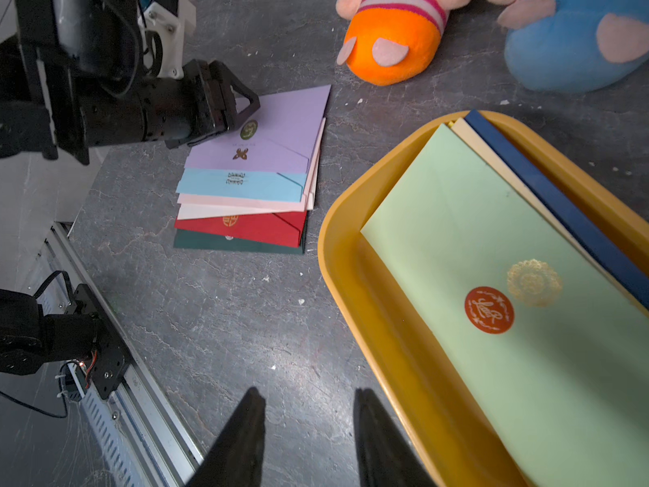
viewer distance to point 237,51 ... 0.424 metres.
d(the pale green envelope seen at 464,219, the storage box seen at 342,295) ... 0.099 metres.
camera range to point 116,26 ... 0.183 metres.
